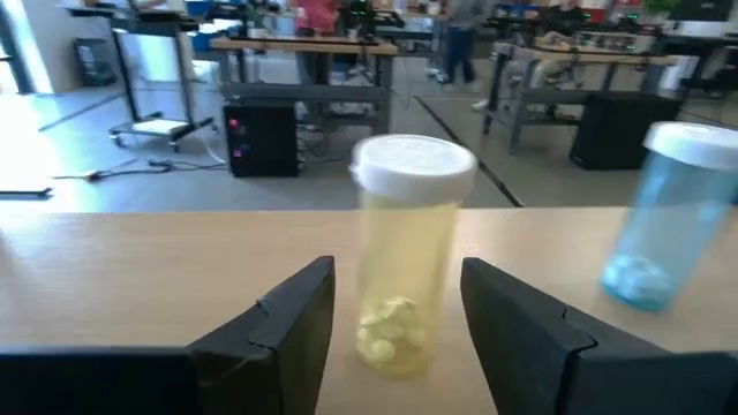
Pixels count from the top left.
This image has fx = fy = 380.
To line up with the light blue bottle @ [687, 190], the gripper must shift right.
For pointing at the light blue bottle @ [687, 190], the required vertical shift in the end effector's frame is up.
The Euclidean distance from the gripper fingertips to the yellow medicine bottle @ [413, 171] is 0.036 metres.
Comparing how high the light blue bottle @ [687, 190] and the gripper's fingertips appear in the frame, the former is higher.
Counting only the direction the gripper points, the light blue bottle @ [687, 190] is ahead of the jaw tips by 0.011 metres.
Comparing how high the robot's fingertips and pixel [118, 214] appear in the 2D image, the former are lower.
